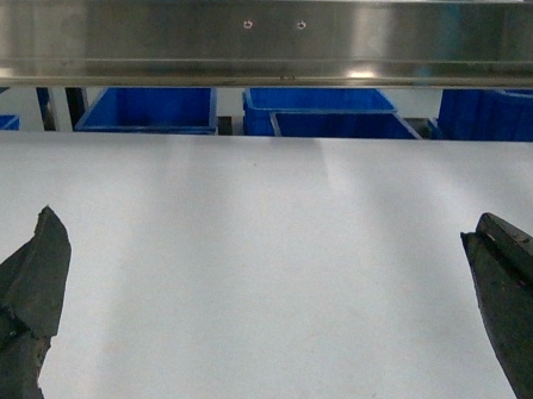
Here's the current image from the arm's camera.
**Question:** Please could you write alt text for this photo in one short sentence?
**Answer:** An empty white surface between two dark gripper fingers, with a metal bar and blue bins behind it.

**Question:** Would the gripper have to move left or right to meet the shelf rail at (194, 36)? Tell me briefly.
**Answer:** I'm going with left.

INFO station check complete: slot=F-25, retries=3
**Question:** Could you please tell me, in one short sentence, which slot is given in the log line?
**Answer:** The slot is F-25.

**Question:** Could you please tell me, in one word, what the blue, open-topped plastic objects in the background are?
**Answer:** Bins

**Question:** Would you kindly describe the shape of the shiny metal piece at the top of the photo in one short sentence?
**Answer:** It is a long, straight, horizontal bar.

